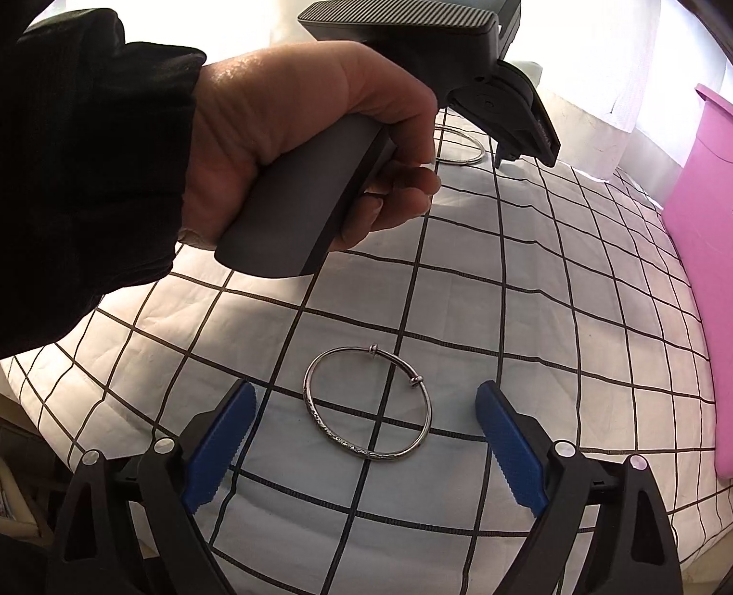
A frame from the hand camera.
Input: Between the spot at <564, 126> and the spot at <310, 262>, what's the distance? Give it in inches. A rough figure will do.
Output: 11 inches
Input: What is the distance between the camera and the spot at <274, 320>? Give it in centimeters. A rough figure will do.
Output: 13 centimeters
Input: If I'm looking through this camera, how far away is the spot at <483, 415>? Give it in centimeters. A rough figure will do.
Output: 10 centimeters
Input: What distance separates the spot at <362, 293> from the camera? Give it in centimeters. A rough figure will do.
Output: 14 centimeters
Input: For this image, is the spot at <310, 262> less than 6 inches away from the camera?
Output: yes
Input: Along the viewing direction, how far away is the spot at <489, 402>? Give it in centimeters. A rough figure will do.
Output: 10 centimeters
